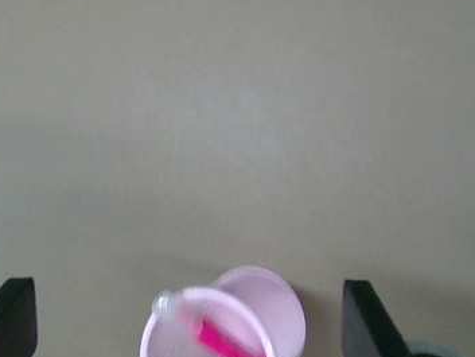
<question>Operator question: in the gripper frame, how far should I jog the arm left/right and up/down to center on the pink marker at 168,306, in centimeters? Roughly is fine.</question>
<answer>Left 2 centimeters, down 8 centimeters</answer>
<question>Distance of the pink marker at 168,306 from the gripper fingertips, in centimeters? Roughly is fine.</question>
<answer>About 18 centimeters</answer>
